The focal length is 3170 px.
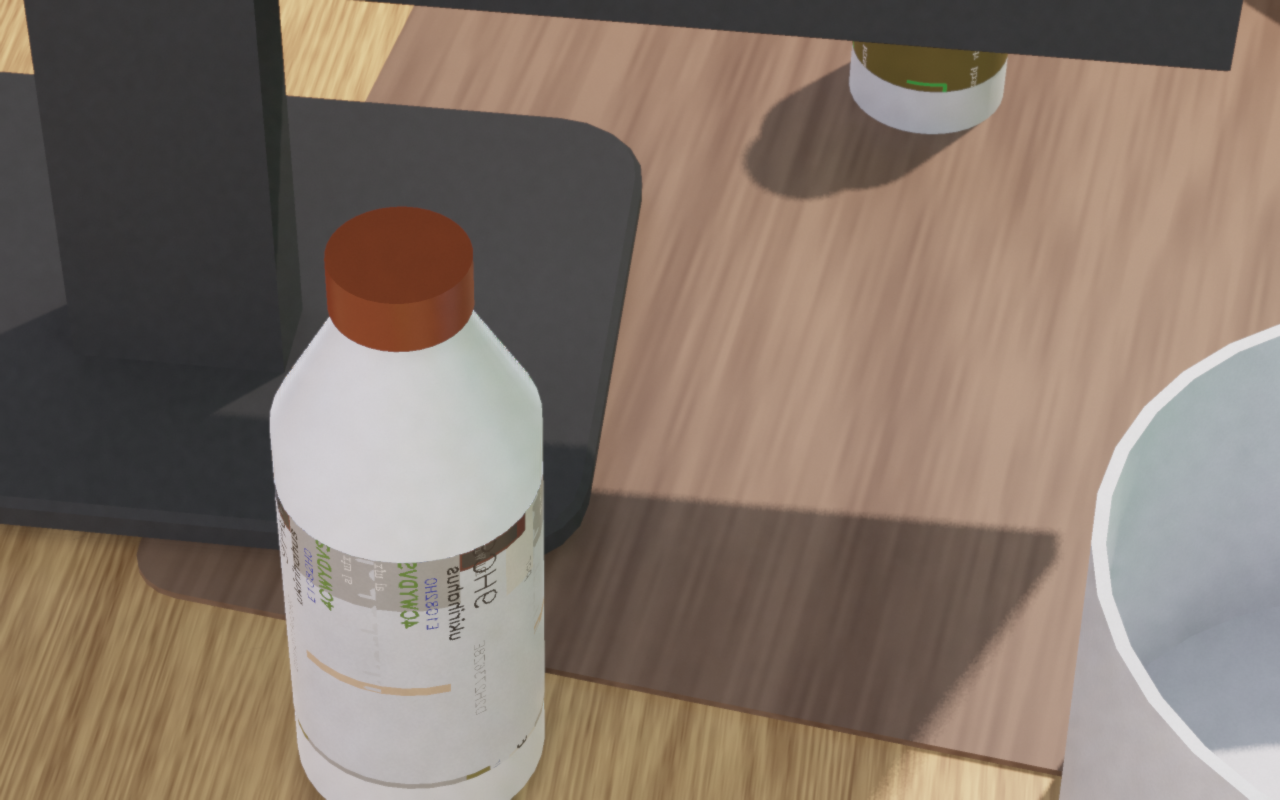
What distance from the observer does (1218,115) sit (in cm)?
91.5

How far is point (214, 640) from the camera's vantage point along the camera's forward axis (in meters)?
0.764

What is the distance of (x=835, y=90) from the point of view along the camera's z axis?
3.021 feet

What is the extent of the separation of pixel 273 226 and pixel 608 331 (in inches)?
3.84

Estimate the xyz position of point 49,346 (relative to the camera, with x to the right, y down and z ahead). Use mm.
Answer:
(-153, -14, 821)

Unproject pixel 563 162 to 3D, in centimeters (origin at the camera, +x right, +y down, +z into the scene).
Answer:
(-2.1, -6.6, 87.9)

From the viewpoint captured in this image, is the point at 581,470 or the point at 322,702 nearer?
the point at 322,702

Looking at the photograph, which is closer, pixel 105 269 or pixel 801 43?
pixel 105 269

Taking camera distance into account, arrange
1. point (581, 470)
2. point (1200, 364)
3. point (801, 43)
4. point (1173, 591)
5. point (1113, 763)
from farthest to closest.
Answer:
point (801, 43) → point (581, 470) → point (1173, 591) → point (1200, 364) → point (1113, 763)

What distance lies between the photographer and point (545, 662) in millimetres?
758

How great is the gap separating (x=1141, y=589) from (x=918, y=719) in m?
0.062

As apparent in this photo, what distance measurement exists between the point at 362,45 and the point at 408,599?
307 millimetres

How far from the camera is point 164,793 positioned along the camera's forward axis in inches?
28.73

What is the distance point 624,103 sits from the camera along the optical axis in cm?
91.5

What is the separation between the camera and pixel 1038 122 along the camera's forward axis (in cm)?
91.2

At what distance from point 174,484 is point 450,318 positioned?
171mm

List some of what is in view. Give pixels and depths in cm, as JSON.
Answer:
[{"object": "bottle", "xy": [411, 527], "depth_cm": 65.3}]

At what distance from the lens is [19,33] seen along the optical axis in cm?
93.7
